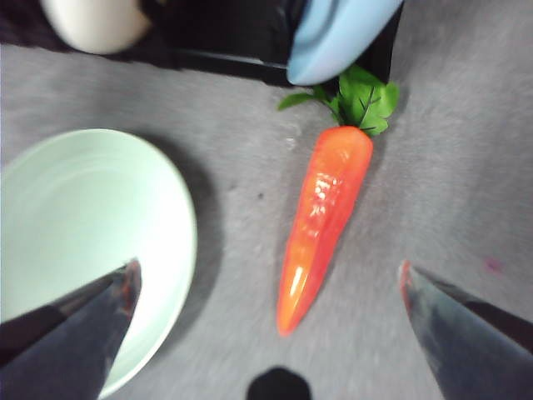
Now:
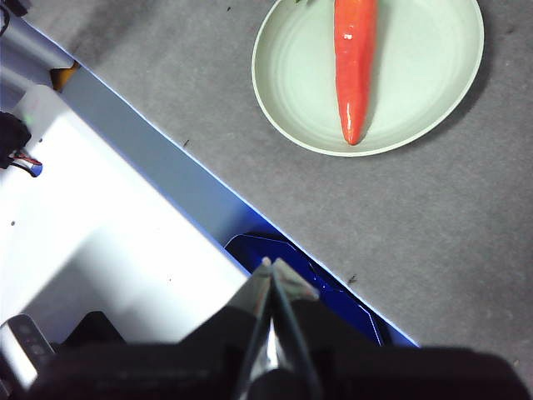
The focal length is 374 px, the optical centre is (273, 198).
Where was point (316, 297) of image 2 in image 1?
on the gripper
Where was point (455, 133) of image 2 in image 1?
[205, 322]
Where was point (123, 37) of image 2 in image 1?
out of view
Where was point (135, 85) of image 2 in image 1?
out of view
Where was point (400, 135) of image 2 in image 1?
[141, 348]
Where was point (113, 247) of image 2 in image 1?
out of view
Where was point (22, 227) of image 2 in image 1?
out of view
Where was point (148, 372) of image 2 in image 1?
on the gripper
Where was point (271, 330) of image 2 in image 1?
moved
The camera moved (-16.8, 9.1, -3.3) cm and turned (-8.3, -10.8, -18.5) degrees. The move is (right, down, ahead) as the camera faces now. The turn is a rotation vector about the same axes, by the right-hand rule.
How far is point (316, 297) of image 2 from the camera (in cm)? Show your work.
In image 1: it moves with the camera, so can't triangulate
Depth by eye ≈ 10.5 cm
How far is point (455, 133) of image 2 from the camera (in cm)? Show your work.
In image 1: (205, 322)
Lens distortion: small
Corrected for the turn = (205, 322) rotated by (8.3, 10.8, 18.5) degrees = (251, 248)
Parallax in x = 251 − 455 = -204 px
Pixels from centre = 251 − 273 = -22 px
Depth = (focal length × move right − pixels from centre × move ahead) ÷ parallax = (374 × (-16.8) − (-22) × (-3.3)) ÷ (-204) = (-6283.2 − 72.6) ÷ (-204) = -6355.8 ÷ (-204) = 31.2 cm
